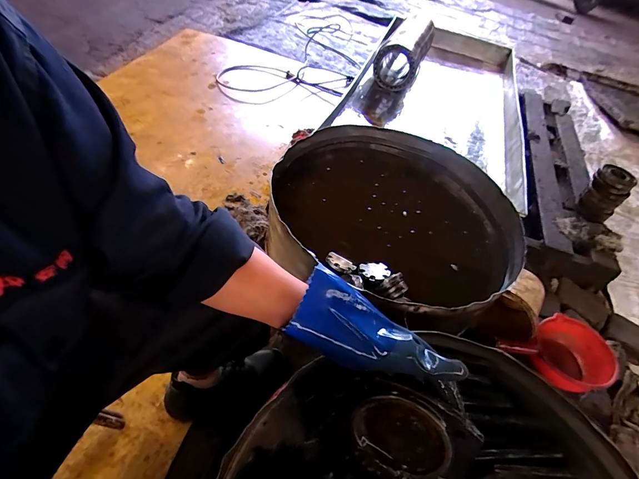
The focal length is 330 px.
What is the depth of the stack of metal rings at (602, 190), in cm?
102.1
